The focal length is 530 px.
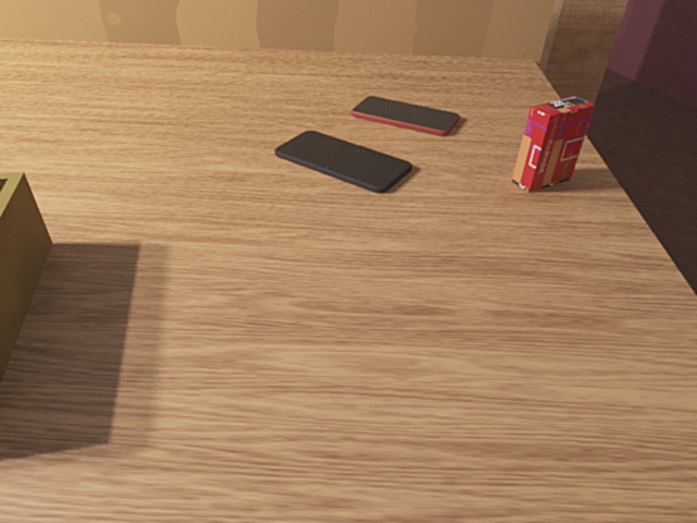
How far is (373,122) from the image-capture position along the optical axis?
0.720 meters

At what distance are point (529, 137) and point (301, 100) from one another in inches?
13.82

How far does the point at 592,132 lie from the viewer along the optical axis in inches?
86.45

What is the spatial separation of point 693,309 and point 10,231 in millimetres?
555

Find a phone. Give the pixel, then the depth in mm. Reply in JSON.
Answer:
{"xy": [344, 160], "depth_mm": 617}

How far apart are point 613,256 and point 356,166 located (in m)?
0.283

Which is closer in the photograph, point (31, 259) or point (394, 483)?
point (394, 483)

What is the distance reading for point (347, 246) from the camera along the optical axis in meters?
0.502

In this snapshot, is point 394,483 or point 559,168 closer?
point 394,483

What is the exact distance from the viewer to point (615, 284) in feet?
1.537

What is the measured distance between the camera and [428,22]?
2.996ft

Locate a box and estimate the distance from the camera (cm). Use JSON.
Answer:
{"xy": [551, 143], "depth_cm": 55.6}

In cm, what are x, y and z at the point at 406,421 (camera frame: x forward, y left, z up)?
(35.4, -3.9, -10.6)

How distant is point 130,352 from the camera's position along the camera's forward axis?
0.394 meters

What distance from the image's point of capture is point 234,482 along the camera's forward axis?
31.7 cm

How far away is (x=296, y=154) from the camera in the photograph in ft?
2.055

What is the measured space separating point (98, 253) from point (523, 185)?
44.2cm

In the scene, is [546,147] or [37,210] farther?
[546,147]

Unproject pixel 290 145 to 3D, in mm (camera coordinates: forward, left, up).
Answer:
(643, 71, 141)
